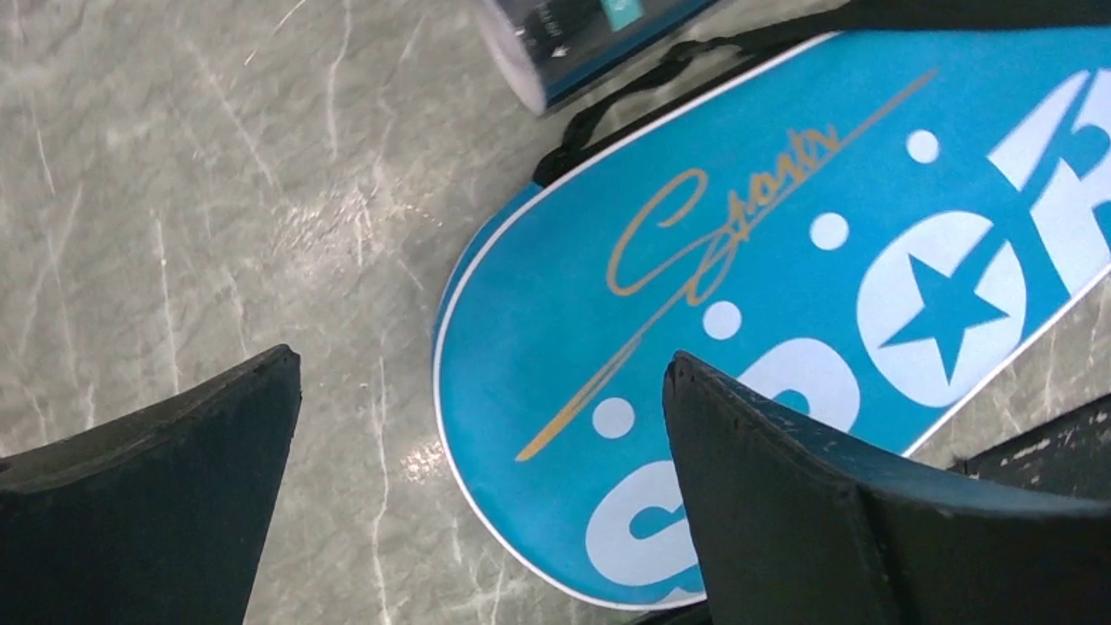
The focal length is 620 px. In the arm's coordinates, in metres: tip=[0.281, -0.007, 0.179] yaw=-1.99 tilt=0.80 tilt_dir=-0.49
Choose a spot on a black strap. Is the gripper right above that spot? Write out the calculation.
Black strap: at (1042, 7)
Going straight down, the gripper lands at: (472, 296)
Offset right in the picture: about 0.274 m
Offset up in the picture: about 0.143 m
Picture right, in the arm's axes = (cos(yaw), sin(yaw)) = (cos(-1.99), sin(-1.99)) = (-0.407, -0.913)
Picture up, in the arm's axes = (-sin(yaw), cos(yaw)) = (0.913, -0.407)
Move = offset right * picture right + offset up * picture up = 0.274 * (-0.407, -0.913) + 0.143 * (0.913, -0.407) = (0.019, -0.308) m
Target = tip + move = (0.281, -0.007) + (0.019, -0.308) = (0.300, -0.315) m
Length of the move = sqrt(0.019^2 + (-0.308)^2) = 0.309 m
Lined up (within 0.02 m)? 0.309 >= 0.02, so no
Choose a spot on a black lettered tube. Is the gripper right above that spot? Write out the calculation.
Black lettered tube: at (577, 0)
Going straight down, the gripper lands at: (472, 296)
Offset right in the picture: about 0.040 m
Offset up in the picture: about 0.124 m
Picture right, in the arm's axes = (cos(yaw), sin(yaw)) = (cos(-1.99), sin(-1.99)) = (-0.407, -0.913)
Picture up, in the arm's axes = (-sin(yaw), cos(yaw)) = (0.913, -0.407)
Move = offset right * picture right + offset up * picture up = 0.040 * (-0.407, -0.913) + 0.124 * (0.913, -0.407) = (0.097, -0.087) m
Target = tip + move = (0.281, -0.007) + (0.097, -0.087) = (0.378, -0.094) m
Length of the move = sqrt(0.097^2 + (-0.087)^2) = 0.130 m
Lined up (within 0.02 m)? 0.130 >= 0.02, so no
